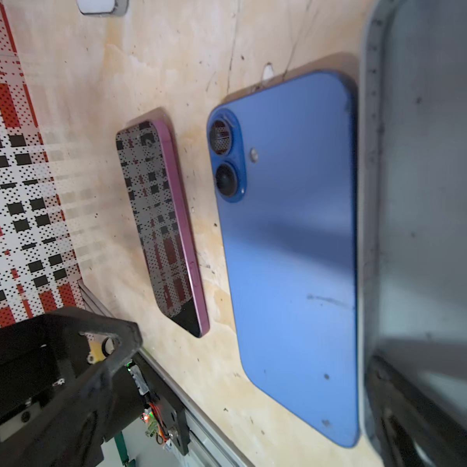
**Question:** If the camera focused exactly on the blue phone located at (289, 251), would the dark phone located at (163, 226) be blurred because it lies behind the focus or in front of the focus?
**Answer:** Behind the focus

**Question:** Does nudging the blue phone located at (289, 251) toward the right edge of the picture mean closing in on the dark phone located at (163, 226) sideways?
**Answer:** No

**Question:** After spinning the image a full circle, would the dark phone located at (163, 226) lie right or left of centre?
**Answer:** Left

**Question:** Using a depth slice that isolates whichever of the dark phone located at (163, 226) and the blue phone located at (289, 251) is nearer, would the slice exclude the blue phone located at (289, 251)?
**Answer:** No

